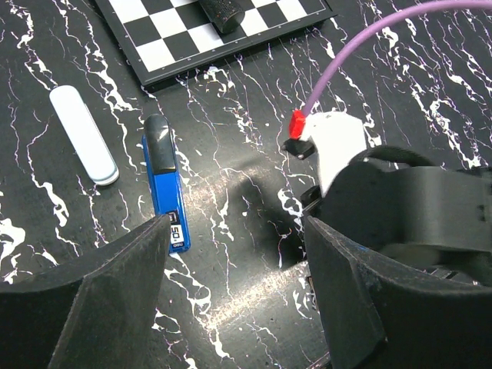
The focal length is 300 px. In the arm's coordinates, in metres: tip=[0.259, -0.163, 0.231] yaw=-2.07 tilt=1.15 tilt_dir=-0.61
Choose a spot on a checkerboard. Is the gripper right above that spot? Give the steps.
Checkerboard: at (167, 38)
Spot straight below the gripper: (191, 247)
Error right in the image ≈ -0.046 m
Error up in the image ≈ 0.257 m
Image right, in the arm's axes = (cos(yaw), sin(yaw)) = (cos(-2.07), sin(-2.07)) = (-0.479, -0.878)
Image up, in the arm's axes = (-sin(yaw), cos(yaw)) = (0.878, -0.479)
Move = error right × image right + error up × image up = -0.046 × (-0.479, -0.878) + 0.257 × (0.878, -0.479) = (0.248, -0.083) m
Goal = tip + move = (0.259, -0.163) + (0.248, -0.083) = (0.507, -0.246) m
Distance to move = √(0.248² + (-0.083)²) = 0.262 m
Lined up (within 0.02 m)? 0.262 ≥ 0.02, so no
